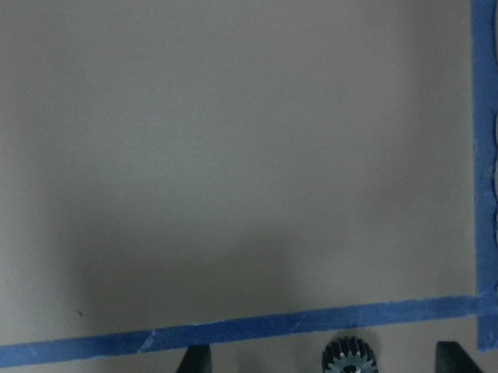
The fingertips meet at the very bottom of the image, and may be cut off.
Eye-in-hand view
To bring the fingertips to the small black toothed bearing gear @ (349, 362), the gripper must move one centimetre right, zero centimetres down and zero centimetres forward.
